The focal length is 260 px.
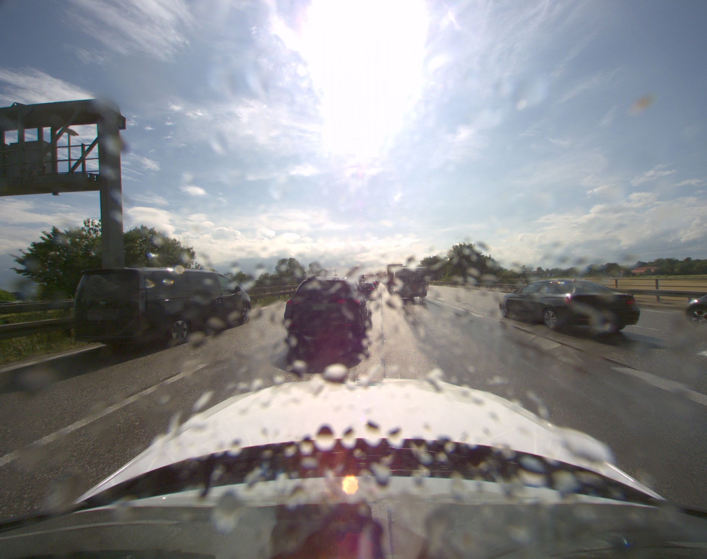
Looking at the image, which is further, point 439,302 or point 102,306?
point 439,302

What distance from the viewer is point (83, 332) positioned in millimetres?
5453

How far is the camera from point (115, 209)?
9415 mm

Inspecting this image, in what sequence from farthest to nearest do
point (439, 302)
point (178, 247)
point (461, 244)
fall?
point (461, 244) > point (178, 247) > point (439, 302)

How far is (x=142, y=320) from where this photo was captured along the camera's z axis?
574 cm

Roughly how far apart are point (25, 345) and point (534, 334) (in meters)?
12.8

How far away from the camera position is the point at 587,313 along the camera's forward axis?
21.0ft

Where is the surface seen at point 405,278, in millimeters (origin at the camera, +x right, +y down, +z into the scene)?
(3195, 14, 17866)

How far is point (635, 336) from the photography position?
6431mm

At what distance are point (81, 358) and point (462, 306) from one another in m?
14.1

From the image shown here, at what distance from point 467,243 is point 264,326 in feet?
185

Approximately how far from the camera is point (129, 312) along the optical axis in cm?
559

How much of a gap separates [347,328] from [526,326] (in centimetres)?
589

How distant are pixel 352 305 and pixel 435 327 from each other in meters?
3.85

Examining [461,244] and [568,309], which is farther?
[461,244]

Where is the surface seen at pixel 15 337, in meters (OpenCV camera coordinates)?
(-7.53, 1.28, 5.80)

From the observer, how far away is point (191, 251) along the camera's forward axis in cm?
4493

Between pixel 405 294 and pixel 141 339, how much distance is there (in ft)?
47.9

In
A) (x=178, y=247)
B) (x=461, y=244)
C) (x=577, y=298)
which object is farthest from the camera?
(x=461, y=244)

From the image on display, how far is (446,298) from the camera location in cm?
2008

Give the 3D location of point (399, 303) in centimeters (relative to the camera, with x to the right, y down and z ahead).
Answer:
(279, 173, 1805)

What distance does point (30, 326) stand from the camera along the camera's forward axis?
6.05 m

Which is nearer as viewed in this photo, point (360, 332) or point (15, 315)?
point (360, 332)
